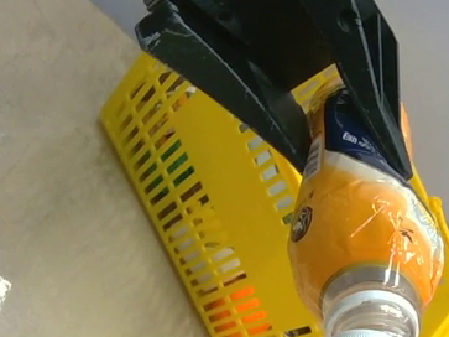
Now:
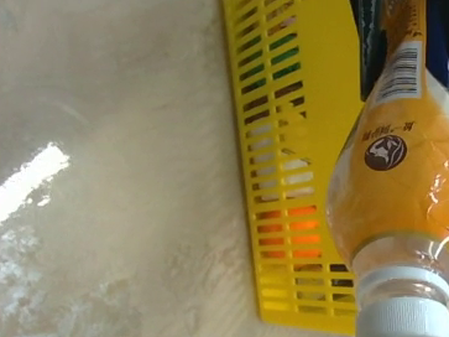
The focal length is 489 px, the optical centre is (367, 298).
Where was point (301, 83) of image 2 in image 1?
[200, 184]
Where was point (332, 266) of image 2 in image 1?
[287, 333]
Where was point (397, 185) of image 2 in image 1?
moved
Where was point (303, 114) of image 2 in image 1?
[213, 209]
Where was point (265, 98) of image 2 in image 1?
[173, 204]
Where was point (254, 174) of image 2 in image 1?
[188, 272]
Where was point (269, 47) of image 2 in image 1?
[161, 159]
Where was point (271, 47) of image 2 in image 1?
[163, 158]
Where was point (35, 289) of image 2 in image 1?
out of view
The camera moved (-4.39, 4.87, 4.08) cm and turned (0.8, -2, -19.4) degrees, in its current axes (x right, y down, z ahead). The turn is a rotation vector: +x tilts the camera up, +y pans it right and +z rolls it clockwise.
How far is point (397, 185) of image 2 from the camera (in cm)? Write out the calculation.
In image 1: it moved, so can't triangulate
Estimated depth ≈ 15.1 cm
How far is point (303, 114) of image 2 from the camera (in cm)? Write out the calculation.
In image 1: (213, 209)
Lens distortion: small
With the camera's turn undone = (213, 209) rotated by (-0.8, 2, 19.4) degrees = (268, 174)
Disparity in y = 174 − 114 = 60 px
Pixels from centre = 174 − 298 = -124 px
Depth = (focal length × move down − pixels from centre × move ahead) / disparity = (489 × 4.87 − (-124) × 4.08) / 60 = (2381.43 − (-505.92)) / 60 = 2887.35 / 60 = 48.1 cm
